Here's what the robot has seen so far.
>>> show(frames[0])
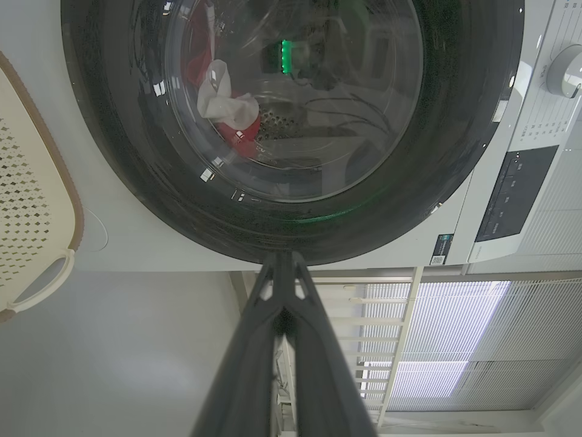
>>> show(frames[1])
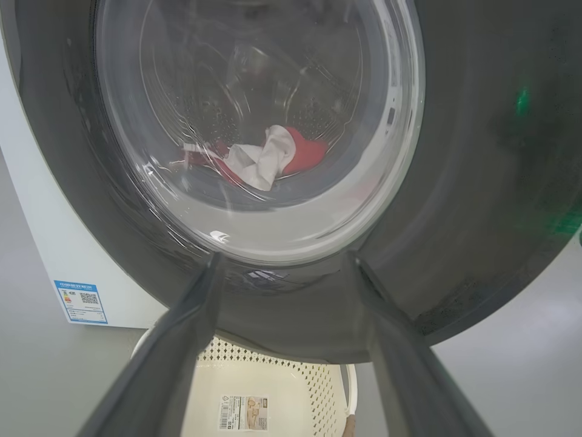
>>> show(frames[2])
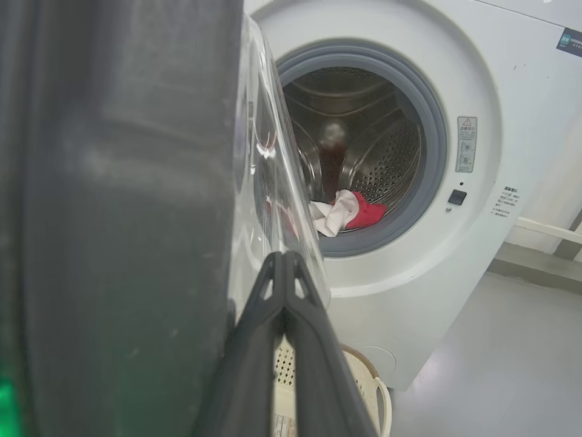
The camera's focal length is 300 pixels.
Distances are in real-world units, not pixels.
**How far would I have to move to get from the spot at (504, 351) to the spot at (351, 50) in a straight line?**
about 916 millimeters

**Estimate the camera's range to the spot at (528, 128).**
about 395 millimeters

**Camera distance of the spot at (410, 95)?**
about 407 millimeters

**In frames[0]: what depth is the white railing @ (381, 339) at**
about 1923 millimeters

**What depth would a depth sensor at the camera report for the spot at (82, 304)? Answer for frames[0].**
about 574 millimeters

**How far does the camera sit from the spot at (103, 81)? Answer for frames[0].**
about 305 millimeters

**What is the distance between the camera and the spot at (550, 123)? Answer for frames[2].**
about 388 millimeters

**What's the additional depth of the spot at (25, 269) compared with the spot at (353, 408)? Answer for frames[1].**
about 244 millimeters

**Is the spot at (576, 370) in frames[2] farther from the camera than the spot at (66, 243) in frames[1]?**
yes

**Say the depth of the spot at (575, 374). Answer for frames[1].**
about 650 millimeters

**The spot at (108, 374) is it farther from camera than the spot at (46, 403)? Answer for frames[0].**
yes

